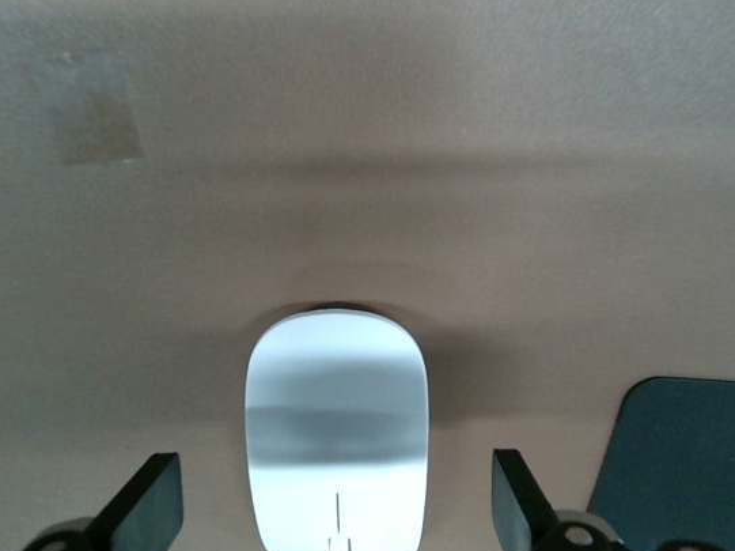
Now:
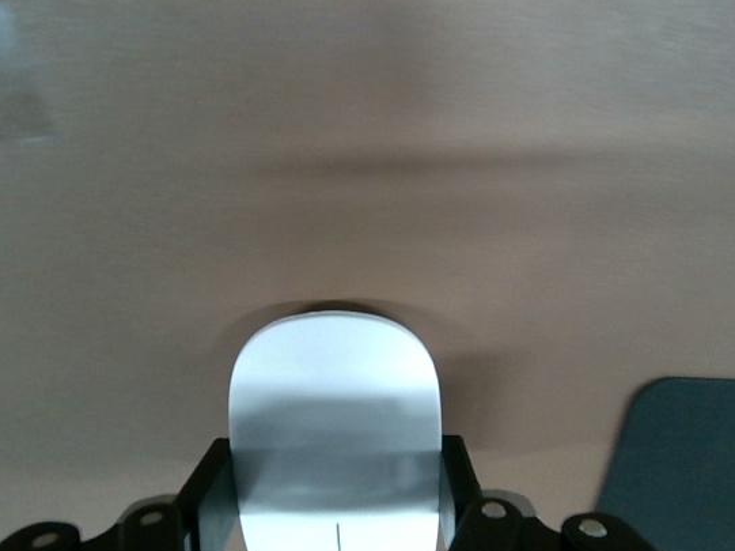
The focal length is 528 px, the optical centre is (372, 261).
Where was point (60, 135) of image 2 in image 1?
[148, 157]
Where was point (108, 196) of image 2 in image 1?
[184, 209]
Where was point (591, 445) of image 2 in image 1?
[592, 435]
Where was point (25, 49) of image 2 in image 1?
[126, 87]
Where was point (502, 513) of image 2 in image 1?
on the gripper
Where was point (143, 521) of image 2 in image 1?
on the gripper
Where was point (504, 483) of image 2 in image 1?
hidden
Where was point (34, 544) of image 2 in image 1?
on the gripper
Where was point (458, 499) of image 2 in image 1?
on the gripper
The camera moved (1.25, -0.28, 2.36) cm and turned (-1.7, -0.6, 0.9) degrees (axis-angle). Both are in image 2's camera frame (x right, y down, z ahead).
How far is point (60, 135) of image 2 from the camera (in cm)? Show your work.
In image 1: (148, 157)
Lens distortion: small
Without the rotation = (148, 157) rotated by (1.7, 0.6, -0.9) degrees = (151, 145)
Shift in x = 151 − 60 = 91 px
Pixels from centre = 151 − 372 = -221 px
Depth = (focal length × move right − pixels from centre × move ahead) ÷ shift = (528 × 1.25 − (-221) × 2.36) ÷ 91 = (660 − (-521.56)) ÷ 91 = 1181.56 ÷ 91 = 13.0 cm
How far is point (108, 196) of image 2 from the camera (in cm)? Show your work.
In image 1: (184, 209)
Lens distortion: small
Without the rotation = (184, 209) rotated by (1.7, 0.6, -0.9) degrees = (189, 196)
Shift in x = 189 − 108 = 81 px
Pixels from centre = 189 − 372 = -183 px
Depth = (focal length × move right − pixels from centre × move ahead) ÷ shift = (528 × 1.25 − (-183) × 2.36) ÷ 81 = (660 − (-431.88)) ÷ 81 = 1091.88 ÷ 81 = 13.5 cm
